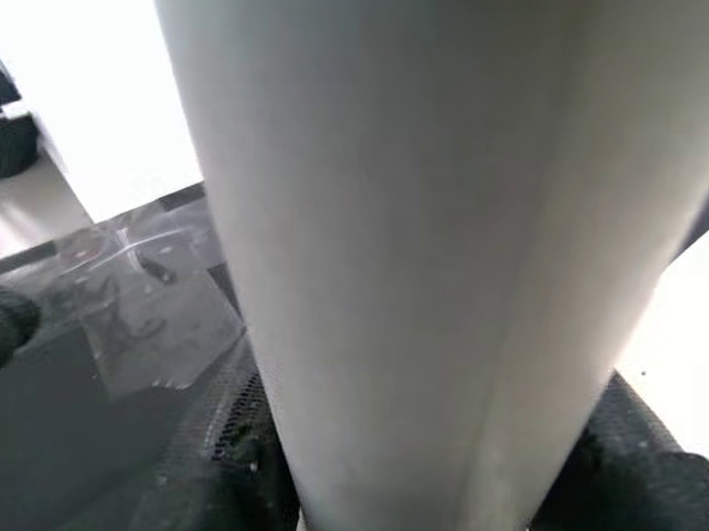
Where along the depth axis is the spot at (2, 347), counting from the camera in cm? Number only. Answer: 11.3
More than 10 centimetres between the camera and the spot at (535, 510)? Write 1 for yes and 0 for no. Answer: 0
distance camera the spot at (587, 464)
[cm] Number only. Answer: 6.1
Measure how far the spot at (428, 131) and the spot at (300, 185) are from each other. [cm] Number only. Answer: 1.3
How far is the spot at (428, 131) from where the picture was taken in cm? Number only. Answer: 4.0
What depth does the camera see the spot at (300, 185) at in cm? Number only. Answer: 4.5
